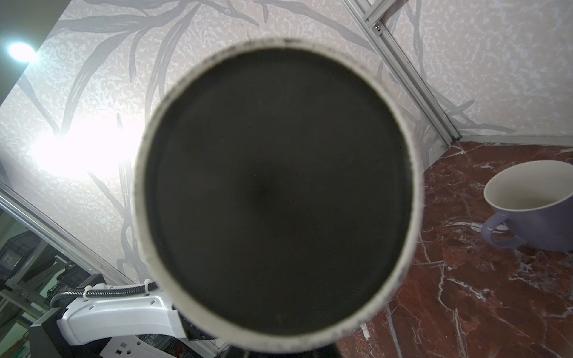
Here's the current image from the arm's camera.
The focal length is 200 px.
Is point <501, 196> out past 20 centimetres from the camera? yep
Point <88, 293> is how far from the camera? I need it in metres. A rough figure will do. It's about 0.30 metres away.
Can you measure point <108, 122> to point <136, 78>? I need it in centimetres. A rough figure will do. 14 centimetres or so.
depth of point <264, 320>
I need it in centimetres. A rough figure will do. I'd estimate 5 centimetres.
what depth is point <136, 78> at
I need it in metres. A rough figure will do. Estimated at 0.54 metres.
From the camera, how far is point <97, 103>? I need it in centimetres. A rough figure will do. Depth: 55 centimetres.
